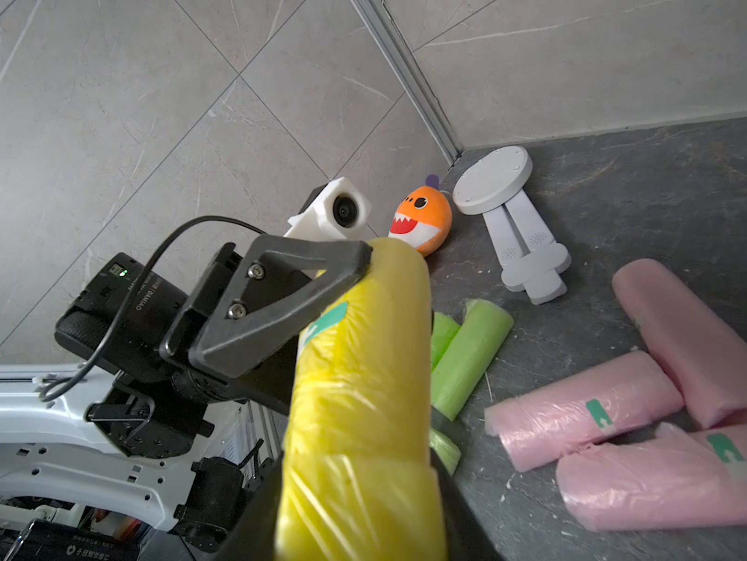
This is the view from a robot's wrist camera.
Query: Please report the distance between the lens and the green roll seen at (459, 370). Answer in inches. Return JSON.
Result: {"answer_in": 14.2}
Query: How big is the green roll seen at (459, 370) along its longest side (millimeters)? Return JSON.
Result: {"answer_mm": 131}
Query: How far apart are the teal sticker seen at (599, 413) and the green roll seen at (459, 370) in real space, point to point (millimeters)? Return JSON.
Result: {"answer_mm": 137}
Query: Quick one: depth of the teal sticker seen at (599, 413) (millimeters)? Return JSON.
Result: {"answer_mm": 246}
